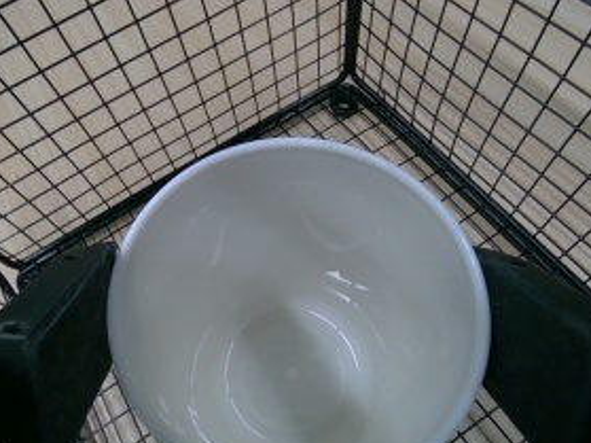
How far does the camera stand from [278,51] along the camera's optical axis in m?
0.28

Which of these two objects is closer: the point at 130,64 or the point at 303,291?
the point at 303,291

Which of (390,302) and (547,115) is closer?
(390,302)

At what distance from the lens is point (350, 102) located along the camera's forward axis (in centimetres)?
24.9

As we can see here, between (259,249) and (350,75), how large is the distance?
0.581ft

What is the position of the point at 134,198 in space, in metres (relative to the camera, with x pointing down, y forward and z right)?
(-0.012, 0.225, -0.081)

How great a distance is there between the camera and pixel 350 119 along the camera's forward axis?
248 millimetres

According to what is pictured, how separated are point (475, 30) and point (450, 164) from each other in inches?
3.72

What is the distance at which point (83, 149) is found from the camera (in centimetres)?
25.0

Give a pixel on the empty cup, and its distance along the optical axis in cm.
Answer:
(301, 308), 11.8 cm

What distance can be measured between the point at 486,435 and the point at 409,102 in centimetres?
15.9

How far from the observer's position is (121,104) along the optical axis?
10.42 inches

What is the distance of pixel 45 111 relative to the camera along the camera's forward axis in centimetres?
26.5

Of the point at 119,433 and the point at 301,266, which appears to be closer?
the point at 301,266

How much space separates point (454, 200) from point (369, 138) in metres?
0.05

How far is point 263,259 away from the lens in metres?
0.11

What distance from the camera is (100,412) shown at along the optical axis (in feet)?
0.59

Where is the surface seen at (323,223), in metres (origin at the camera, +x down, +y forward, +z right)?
(0.001, 0.103, 0.006)
